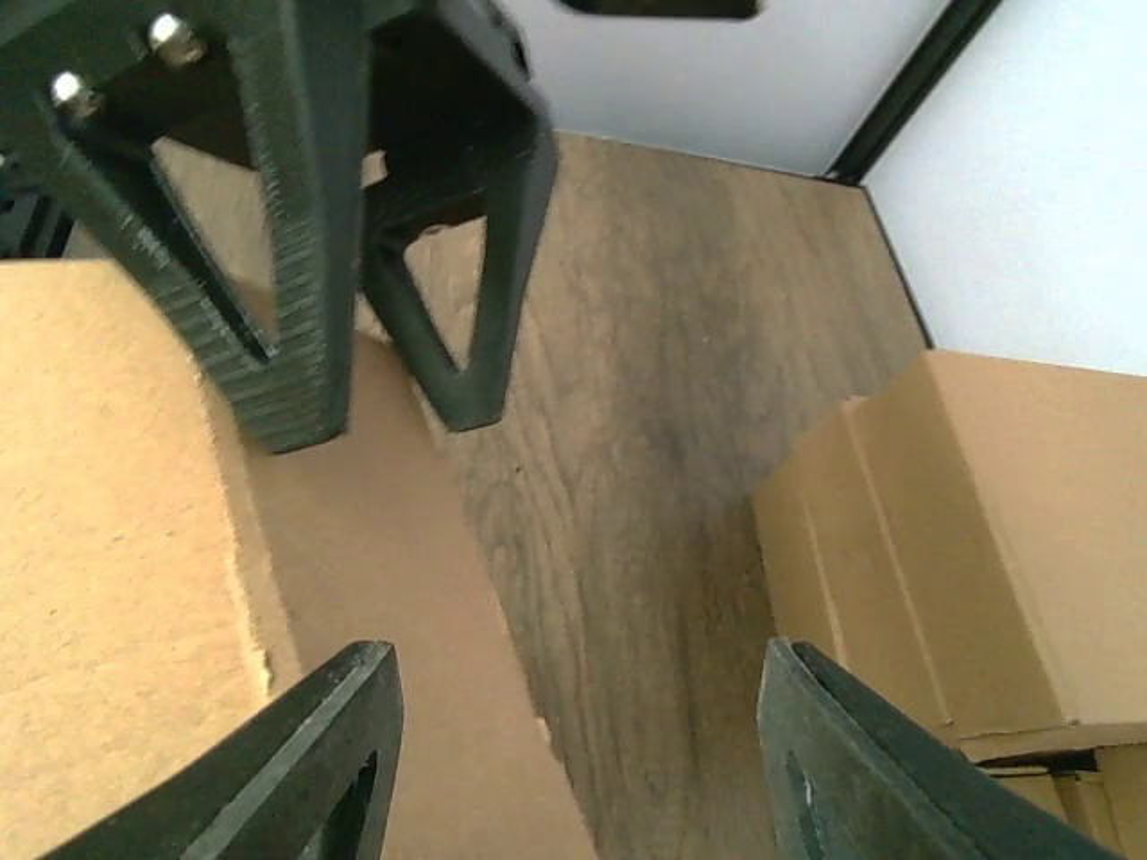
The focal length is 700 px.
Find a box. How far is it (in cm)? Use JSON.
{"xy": [1006, 466], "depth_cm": 33.5}
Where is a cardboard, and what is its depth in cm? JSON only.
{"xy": [185, 568], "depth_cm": 10.1}
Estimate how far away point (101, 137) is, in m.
0.114
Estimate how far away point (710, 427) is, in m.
0.538
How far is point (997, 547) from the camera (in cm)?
31.0
